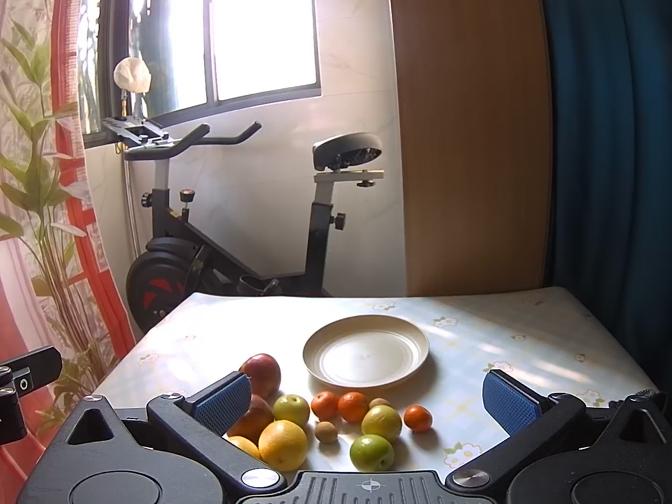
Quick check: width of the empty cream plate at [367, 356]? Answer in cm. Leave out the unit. 19.5
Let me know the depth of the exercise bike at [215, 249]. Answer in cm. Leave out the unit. 112.5
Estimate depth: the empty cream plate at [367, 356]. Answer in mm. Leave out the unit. 559
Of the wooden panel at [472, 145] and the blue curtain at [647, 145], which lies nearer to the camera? blue curtain
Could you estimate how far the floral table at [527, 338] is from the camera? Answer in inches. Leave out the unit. 22.2
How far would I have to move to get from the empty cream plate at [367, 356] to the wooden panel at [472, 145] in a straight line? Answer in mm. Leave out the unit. 442
